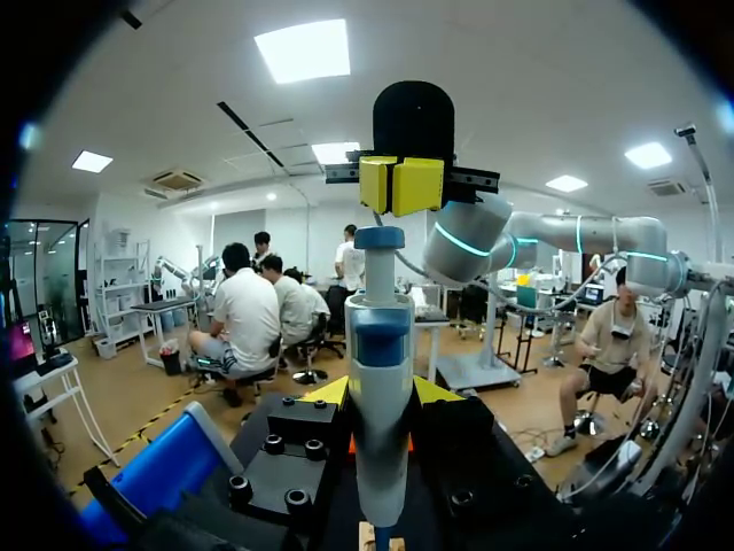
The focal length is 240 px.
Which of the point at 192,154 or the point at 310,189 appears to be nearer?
the point at 192,154

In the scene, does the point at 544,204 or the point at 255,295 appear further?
the point at 544,204

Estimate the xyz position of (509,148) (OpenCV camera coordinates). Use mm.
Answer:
(1637, -1723, 2359)

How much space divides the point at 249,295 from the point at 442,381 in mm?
1926

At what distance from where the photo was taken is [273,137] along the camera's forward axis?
217.6 centimetres

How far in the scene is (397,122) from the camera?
0.527ft

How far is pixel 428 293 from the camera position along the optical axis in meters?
5.05

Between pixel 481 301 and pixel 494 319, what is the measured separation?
1.76 meters

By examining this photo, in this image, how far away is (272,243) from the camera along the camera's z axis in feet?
17.15

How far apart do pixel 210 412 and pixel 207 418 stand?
6.548 feet

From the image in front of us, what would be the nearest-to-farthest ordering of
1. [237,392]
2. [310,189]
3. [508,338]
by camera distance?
1. [237,392]
2. [508,338]
3. [310,189]

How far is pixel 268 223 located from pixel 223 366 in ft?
15.42

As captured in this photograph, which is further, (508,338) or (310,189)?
(310,189)

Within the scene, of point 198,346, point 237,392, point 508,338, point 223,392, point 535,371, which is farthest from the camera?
point 508,338

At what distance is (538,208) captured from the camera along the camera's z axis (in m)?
4.48

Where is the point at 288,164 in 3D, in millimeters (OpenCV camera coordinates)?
(-1311, -1776, 3057)

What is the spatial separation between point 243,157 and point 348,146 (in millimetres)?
1422

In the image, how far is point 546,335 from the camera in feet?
11.56

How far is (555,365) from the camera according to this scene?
2365 mm

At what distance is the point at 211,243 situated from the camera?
530.7cm

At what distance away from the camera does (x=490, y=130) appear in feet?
6.66

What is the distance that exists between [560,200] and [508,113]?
3193 millimetres

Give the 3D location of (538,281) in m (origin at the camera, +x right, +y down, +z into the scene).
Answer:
(2.880, -0.089, 3.715)
